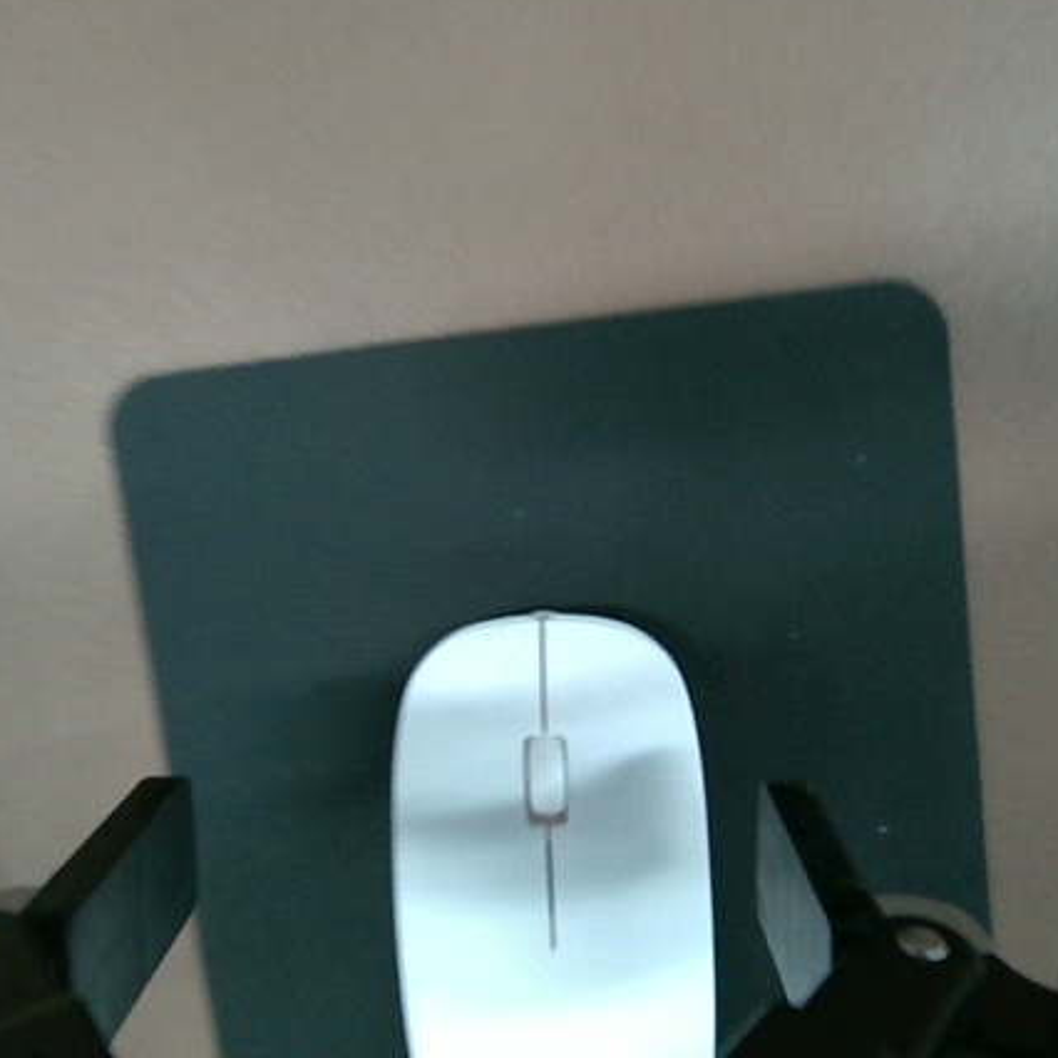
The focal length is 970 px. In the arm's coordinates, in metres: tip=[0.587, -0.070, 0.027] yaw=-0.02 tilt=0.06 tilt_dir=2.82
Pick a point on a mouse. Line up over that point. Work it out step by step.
Mouse: at (545, 823)
Spot straight below the gripper: (482, 812)
Offset right in the image ~ 0.011 m
Offset up in the image ~ -0.003 m
Image right, in the arm's axes = (cos(yaw), sin(yaw)) = (cos(-0.02), sin(-0.02)) = (1.000, -0.020)
Image up, in the arm's axes = (-sin(yaw), cos(yaw)) = (0.020, 1.000)
Move = offset right * image right + offset up * image up = 0.011 * (1.000, -0.020) + (-0.003) * (0.020, 1.000) = (0.011, -0.003) m
Target = tip + move = (0.587, -0.070) + (0.011, -0.003) = (0.598, -0.073) m
Length of the move = sqrt(0.011**2 + (-0.003)**2) = 0.011 m
Already lined up (within 0.02 m)? 0.011 < 0.02, so yes
